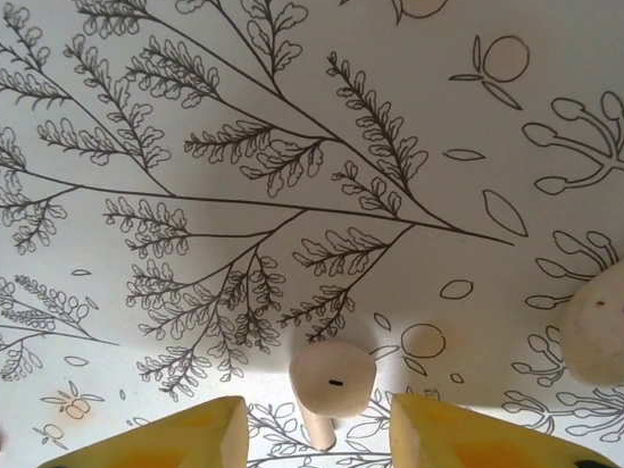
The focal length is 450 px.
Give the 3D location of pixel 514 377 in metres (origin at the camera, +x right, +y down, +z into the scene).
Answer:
(0.042, 0.030, 0.091)

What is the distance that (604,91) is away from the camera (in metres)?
0.069

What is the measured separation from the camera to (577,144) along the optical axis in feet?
0.237

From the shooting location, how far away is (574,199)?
0.248 ft

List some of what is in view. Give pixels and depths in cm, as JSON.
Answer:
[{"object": "wireless bluetooth earbuds", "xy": [333, 379], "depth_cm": 8.9}]

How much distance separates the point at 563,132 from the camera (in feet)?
0.237

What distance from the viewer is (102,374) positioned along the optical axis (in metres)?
0.113

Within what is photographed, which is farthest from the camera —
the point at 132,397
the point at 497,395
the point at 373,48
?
the point at 132,397

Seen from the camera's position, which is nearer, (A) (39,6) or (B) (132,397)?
(A) (39,6)

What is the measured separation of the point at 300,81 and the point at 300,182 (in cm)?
1.8

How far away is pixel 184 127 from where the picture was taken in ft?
0.274

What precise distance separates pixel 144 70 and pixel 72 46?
1.5 cm

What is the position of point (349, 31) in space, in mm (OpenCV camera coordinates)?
(6, -33, 72)

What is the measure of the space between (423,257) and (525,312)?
23 mm

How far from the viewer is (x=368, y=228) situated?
8.5 centimetres

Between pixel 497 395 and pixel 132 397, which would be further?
pixel 132 397

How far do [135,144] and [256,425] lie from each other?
0.237 feet

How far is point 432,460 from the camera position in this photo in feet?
0.207
